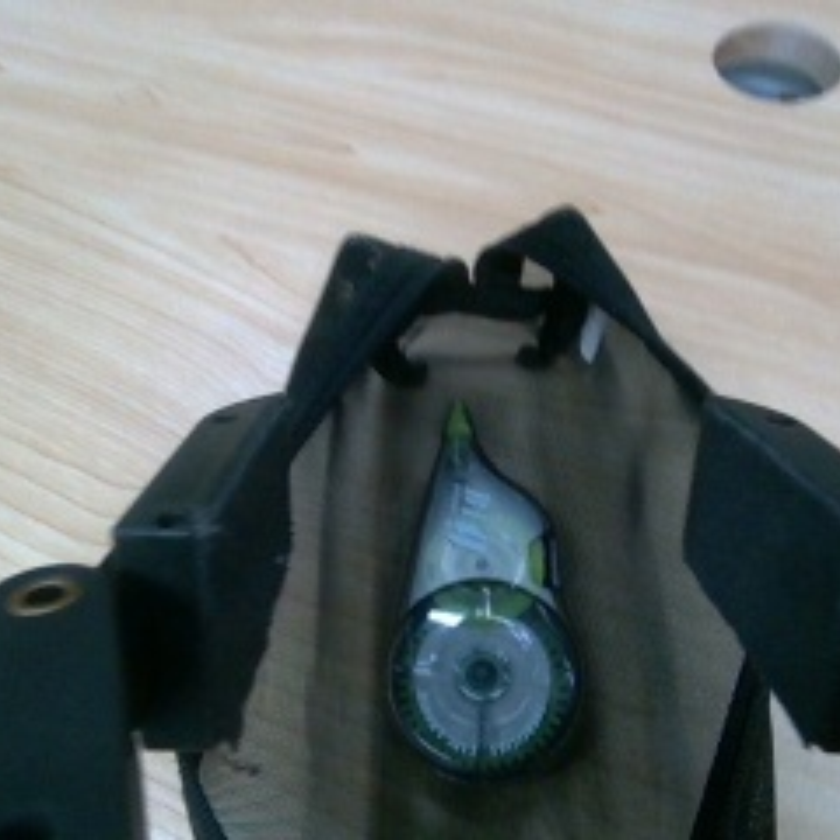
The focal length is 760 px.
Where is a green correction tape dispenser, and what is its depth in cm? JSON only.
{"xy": [484, 680], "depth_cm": 18.0}
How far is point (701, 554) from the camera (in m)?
0.102
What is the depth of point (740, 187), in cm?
27.2
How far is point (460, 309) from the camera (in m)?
0.223
